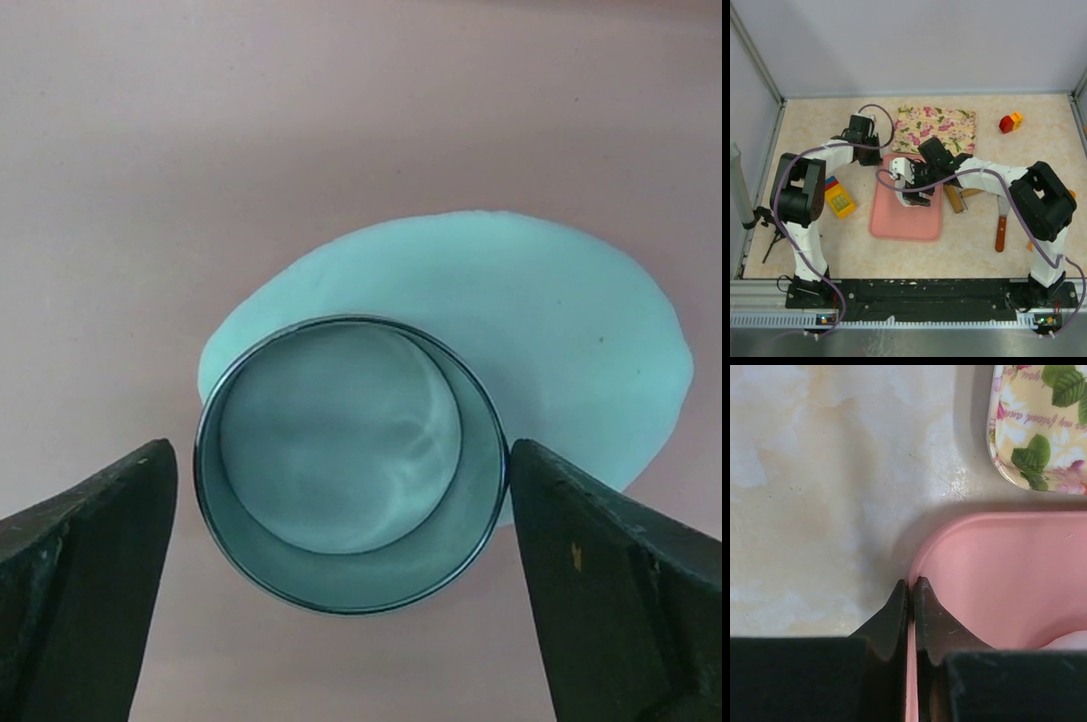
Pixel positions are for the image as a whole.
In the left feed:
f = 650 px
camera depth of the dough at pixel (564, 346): 17.3 centimetres
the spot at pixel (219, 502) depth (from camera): 16.2 centimetres
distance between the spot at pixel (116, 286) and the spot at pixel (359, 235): 6.6 centimetres
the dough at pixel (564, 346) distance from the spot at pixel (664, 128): 7.1 centimetres
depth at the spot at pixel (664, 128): 18.4 centimetres
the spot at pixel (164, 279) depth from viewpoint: 17.3 centimetres
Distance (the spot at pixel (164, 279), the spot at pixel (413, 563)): 9.8 centimetres
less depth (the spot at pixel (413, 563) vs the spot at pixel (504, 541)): the spot at pixel (413, 563)
